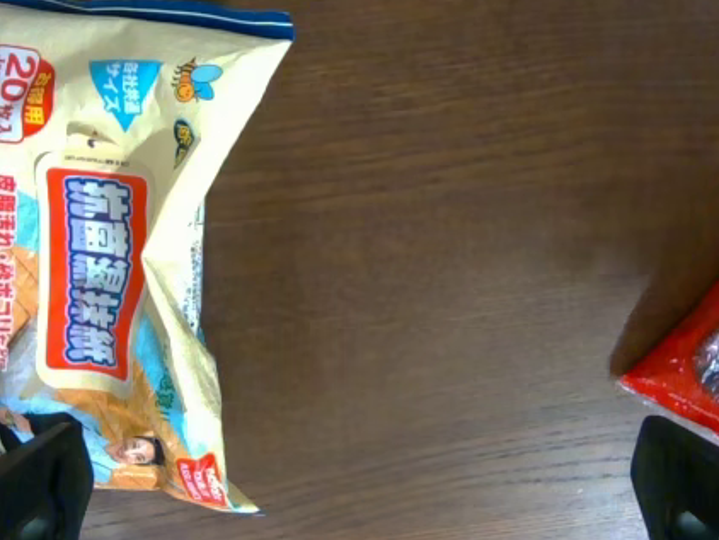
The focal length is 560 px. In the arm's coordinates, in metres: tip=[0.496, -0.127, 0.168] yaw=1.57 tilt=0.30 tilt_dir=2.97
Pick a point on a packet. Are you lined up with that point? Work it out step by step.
Packet: at (123, 80)
Spot straight below the gripper: (345, 265)
Offset right in the image ≈ -0.085 m
Offset up in the image ≈ 0.080 m
Image right, in the arm's axes = (cos(yaw), sin(yaw)) = (cos(1.57), sin(1.57)) = (0.001, 1.000)
Image up, in the arm's axes = (-sin(yaw), cos(yaw)) = (-1.000, 0.001)
Move = offset right × image right + offset up × image up = -0.085 × (0.001, 1.000) + 0.080 × (-1.000, 0.001) = (-0.080, -0.085) m
Target = tip + move = (0.496, -0.127) + (-0.080, -0.085) = (0.416, -0.212) m
Length of the move = √((-0.080)² + (-0.085)²) = 0.117 m
Lined up (within 0.02 m)? 0.117 ≥ 0.02, so no
